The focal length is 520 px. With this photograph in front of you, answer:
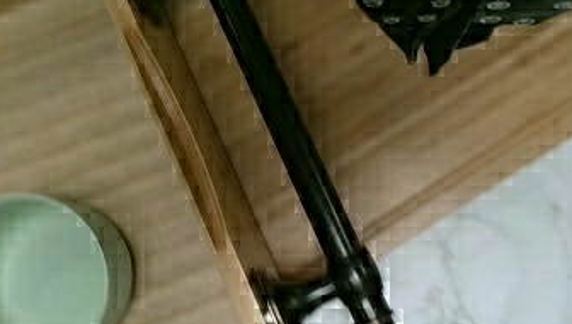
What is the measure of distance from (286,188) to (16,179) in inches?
7.50

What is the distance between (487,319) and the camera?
374mm

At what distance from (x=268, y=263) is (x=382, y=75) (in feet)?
0.513

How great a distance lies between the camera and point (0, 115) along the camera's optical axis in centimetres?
39.1

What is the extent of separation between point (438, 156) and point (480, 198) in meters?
0.047

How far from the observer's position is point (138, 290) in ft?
1.214

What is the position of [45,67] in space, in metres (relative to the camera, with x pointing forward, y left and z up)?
(0.391, 0.173, 0.068)

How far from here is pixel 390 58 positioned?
14.97 inches

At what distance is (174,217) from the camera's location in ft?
1.221

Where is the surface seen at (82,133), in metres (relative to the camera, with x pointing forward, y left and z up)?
(0.385, 0.144, 0.020)

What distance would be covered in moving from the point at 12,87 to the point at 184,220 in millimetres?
158

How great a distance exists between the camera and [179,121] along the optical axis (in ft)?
0.993

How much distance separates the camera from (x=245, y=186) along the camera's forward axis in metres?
0.381

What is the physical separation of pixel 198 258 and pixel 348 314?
11.4 cm

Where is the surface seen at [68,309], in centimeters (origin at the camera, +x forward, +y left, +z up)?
(37.4, 14.8, -10.1)

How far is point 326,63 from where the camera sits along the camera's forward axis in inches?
15.14

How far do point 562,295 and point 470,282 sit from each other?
6.6 cm

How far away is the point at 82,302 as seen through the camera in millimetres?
374
